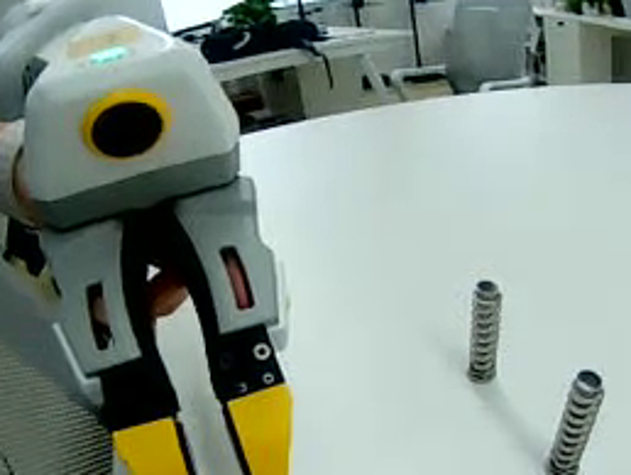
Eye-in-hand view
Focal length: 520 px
Give me the depth of the point at (590,285). (Unit: cm) 34.3
Who is nearer to the camera, the point at (69,290) or the point at (350,99)? point at (69,290)
Judge whether the point at (627,454) lies more than 10cm away from the camera. Return a boolean. true
